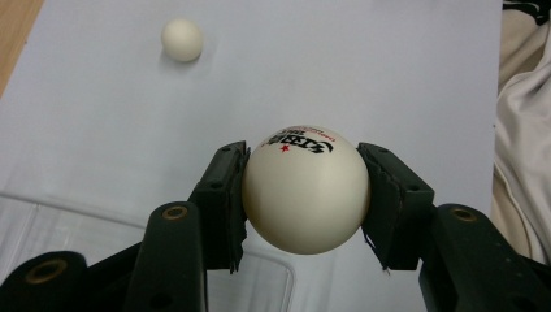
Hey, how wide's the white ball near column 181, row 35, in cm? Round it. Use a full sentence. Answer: Side to side, the width of the white ball near column 181, row 35 is about 4 cm.
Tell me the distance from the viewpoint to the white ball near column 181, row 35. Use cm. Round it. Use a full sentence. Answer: From the viewpoint of this photo, the white ball near column 181, row 35 is 26 cm away.
